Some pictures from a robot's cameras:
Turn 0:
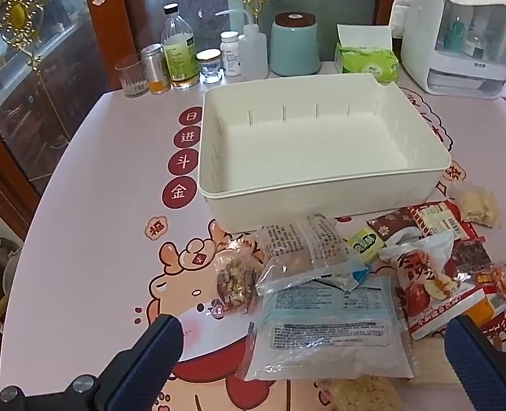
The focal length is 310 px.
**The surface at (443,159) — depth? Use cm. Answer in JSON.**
{"result_cm": 34.6}

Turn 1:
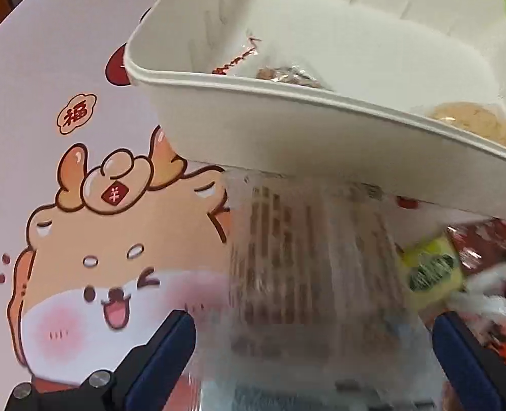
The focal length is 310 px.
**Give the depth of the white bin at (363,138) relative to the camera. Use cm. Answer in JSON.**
{"result_cm": 13.7}

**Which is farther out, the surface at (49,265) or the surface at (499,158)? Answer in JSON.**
{"result": "surface at (49,265)"}

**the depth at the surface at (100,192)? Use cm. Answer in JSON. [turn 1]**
{"result_cm": 19.0}

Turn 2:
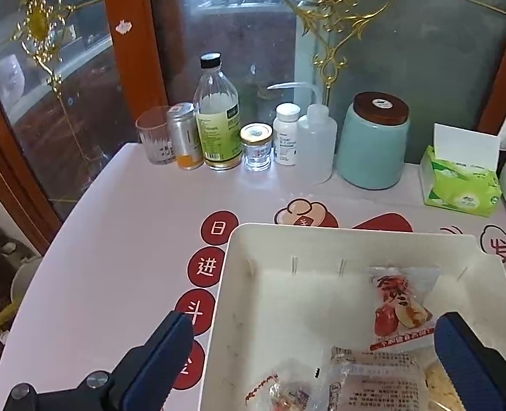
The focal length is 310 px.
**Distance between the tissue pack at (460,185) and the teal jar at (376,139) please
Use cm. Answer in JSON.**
{"result_cm": 15.4}

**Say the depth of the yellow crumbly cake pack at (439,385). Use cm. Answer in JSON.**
{"result_cm": 23.9}

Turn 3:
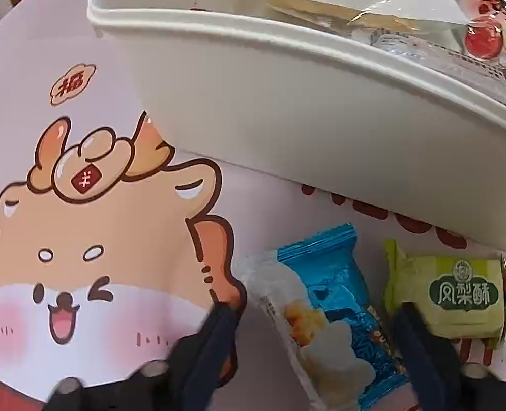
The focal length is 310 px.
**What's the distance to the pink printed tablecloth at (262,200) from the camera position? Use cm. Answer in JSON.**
{"result_cm": 14.4}

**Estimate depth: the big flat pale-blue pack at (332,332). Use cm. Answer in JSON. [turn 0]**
{"result_cm": 25.9}

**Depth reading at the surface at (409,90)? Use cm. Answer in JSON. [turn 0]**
{"result_cm": 59.8}

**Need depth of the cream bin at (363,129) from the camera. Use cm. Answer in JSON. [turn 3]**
{"result_cm": 9.0}

